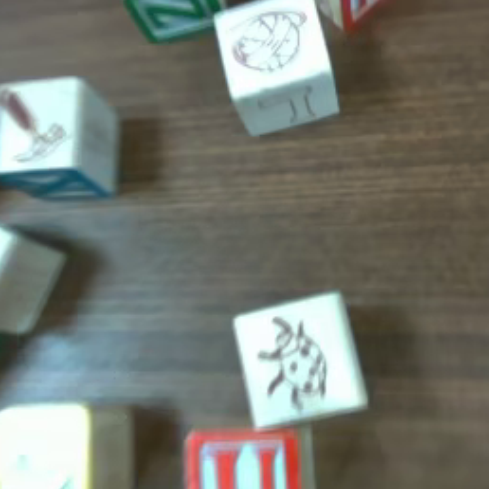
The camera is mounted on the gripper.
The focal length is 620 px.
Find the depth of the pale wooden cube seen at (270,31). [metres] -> 0.183
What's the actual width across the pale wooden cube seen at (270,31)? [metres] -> 0.030
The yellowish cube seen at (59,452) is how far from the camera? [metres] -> 0.170
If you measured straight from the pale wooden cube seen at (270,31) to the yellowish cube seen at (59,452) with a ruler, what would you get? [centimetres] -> 13.5
